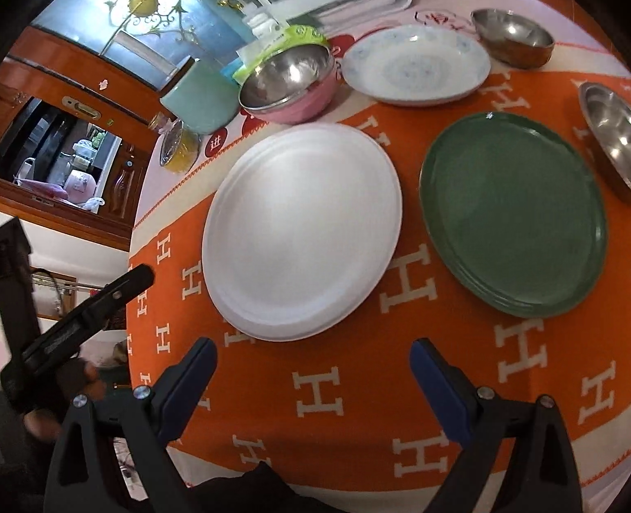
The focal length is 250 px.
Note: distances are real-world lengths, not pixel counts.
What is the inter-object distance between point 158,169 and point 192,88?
0.268 meters

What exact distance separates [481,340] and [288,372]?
0.546ft

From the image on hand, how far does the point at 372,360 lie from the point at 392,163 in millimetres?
173

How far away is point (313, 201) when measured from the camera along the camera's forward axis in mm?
239

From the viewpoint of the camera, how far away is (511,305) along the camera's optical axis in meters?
0.129

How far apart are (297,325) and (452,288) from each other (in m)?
0.126

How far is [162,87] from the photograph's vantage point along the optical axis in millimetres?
277

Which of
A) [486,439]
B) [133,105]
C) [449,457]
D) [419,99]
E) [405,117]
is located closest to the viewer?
[486,439]

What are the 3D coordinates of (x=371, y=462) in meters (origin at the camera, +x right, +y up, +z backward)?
(0.048, -0.172, -0.153)

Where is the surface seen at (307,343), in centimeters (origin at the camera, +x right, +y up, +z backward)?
(-0.7, -7.6, -20.9)

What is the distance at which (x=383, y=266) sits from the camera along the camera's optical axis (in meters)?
0.177

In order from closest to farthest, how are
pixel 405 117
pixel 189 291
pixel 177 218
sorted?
pixel 405 117, pixel 189 291, pixel 177 218

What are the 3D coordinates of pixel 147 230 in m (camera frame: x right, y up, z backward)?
(-0.340, 0.057, -0.422)

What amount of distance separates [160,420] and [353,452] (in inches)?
6.93

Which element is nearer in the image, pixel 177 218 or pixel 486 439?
pixel 486 439

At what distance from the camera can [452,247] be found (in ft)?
0.536

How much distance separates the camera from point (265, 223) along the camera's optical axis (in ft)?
0.857

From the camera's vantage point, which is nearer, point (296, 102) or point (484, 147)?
point (484, 147)

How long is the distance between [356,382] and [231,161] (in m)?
0.320

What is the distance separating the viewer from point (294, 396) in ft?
0.660

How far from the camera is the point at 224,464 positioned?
215 millimetres

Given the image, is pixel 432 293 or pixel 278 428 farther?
pixel 278 428

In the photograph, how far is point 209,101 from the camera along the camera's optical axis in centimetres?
32.3
